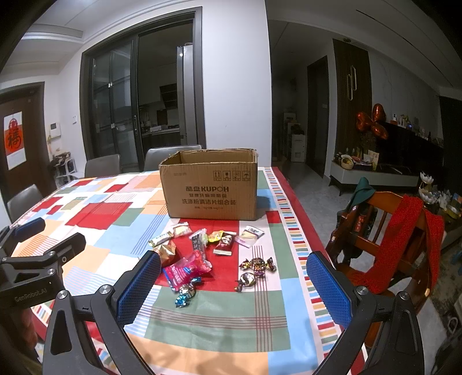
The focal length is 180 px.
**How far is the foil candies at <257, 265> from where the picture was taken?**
29.3 centimeters

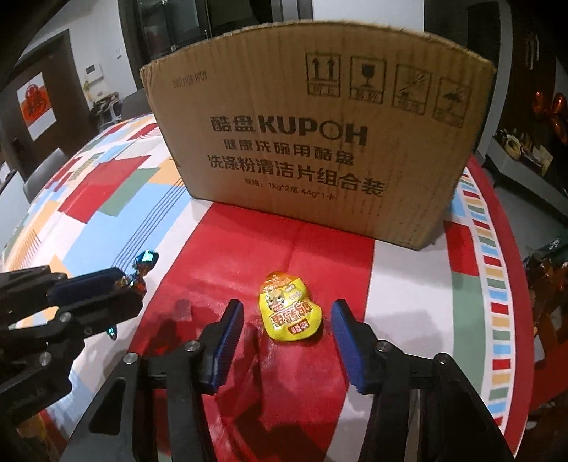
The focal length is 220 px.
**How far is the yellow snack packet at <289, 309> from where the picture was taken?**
12.2 centimeters

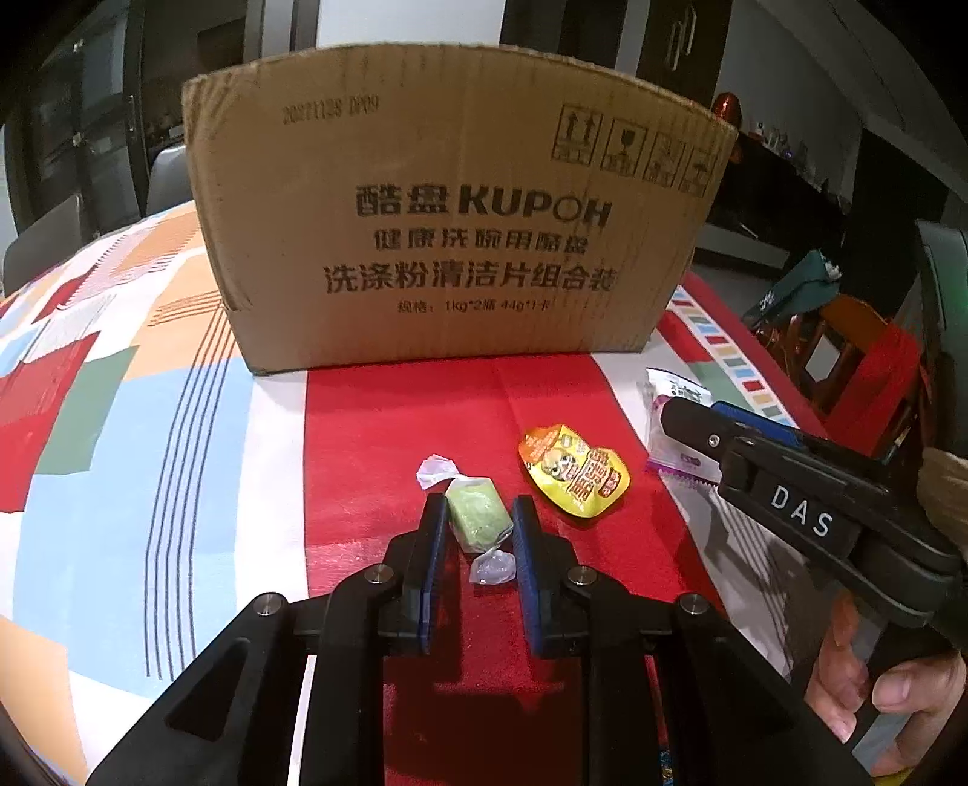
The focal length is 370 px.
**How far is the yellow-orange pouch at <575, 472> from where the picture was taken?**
13.8 centimeters

